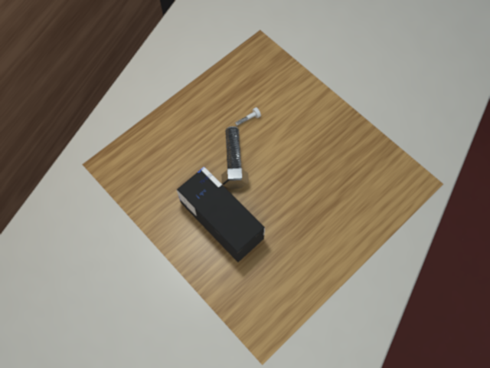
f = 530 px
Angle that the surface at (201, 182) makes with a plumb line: 90°
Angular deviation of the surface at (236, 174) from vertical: 89°
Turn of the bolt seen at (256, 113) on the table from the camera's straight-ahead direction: 59°
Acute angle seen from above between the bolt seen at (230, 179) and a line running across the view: 86°
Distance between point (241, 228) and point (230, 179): 7.6 centimetres
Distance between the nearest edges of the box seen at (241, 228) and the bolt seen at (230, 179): 0.9 centimetres
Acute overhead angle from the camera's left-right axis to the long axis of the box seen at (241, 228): 47°
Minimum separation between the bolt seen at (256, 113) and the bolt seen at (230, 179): 1.1 centimetres
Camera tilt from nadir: 24°
